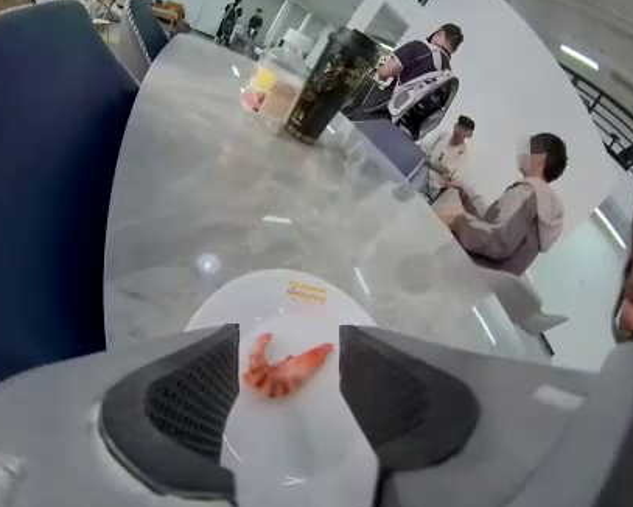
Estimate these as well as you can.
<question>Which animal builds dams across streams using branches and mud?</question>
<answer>The beaver</answer>
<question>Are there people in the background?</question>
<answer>Yes, there are several.</answer>
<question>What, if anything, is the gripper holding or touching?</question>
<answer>It doesn't appear to be gripping anything yet, though a shrimp lies between its open jaws.</answer>
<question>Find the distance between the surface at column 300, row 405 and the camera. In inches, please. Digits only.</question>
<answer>4.9</answer>
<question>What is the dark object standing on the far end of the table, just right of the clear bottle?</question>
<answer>A black cup with a lid</answer>
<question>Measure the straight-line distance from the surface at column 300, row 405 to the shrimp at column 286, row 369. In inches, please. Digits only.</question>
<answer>0.9</answer>
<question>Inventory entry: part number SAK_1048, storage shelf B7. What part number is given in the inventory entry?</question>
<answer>The part number is SAK_1048.</answer>
